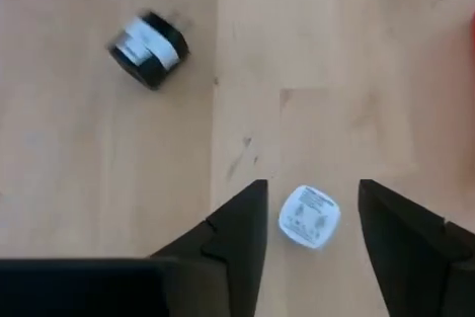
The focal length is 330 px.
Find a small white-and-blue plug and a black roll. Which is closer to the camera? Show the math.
Small white-and-blue plug: pixel (309, 217), depth: about 17.5 cm
Black roll: pixel (149, 50), depth: about 20.1 cm
Depths: 17.5 < 20.1
Answer: small white-and-blue plug
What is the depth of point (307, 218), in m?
0.175
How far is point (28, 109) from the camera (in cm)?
21.8
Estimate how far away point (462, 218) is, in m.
0.215
